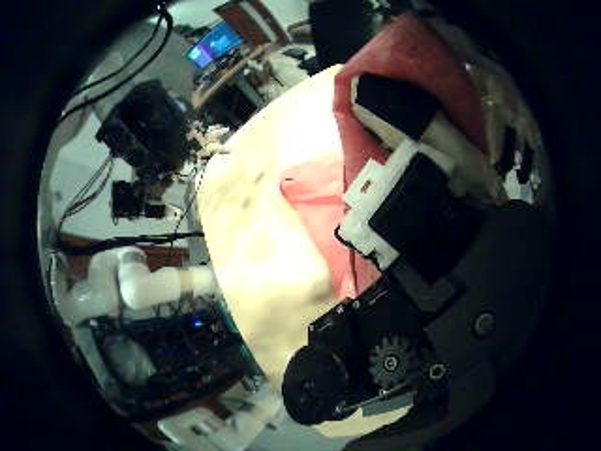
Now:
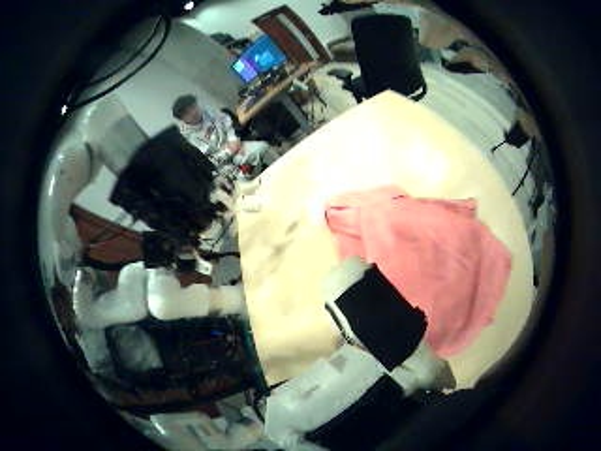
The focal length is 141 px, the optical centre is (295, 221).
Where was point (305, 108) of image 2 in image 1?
[261, 89]
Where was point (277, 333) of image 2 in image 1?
[252, 301]
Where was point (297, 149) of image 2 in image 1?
[254, 120]
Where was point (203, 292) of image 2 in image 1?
[173, 274]
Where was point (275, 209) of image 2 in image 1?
[233, 180]
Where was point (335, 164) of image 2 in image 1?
[286, 129]
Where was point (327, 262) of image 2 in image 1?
[287, 217]
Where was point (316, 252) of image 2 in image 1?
[275, 211]
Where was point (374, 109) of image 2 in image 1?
[324, 80]
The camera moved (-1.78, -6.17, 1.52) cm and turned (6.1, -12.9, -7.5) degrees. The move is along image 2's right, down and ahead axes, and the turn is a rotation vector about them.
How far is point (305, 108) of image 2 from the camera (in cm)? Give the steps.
In image 1: (261, 89)
Lens distortion: too large to triangulate
Depth by eye ~ 192.3 cm
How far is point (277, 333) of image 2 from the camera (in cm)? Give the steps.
In image 1: (252, 301)
Lens distortion: too large to triangulate
Depth by eye ~ 30.3 cm
